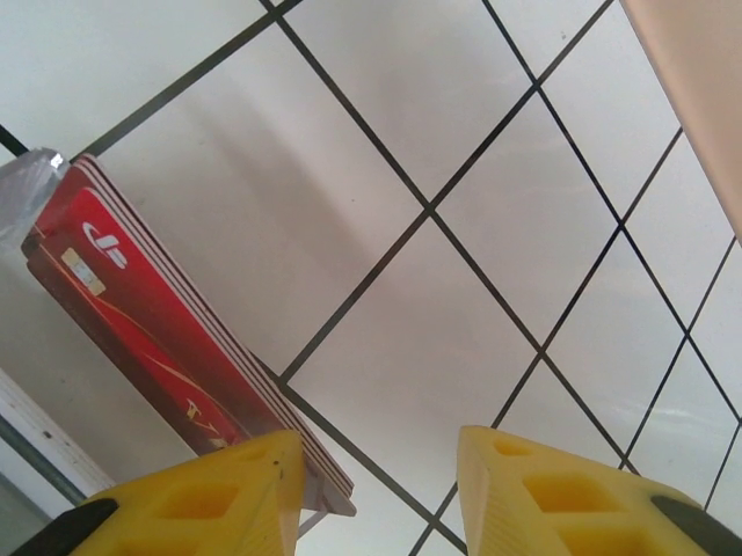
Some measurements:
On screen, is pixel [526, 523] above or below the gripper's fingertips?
below

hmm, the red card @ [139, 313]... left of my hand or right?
left

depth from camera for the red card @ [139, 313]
about 93 mm

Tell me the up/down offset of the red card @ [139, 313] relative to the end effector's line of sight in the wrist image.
25 mm up

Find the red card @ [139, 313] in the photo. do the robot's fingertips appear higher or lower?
lower

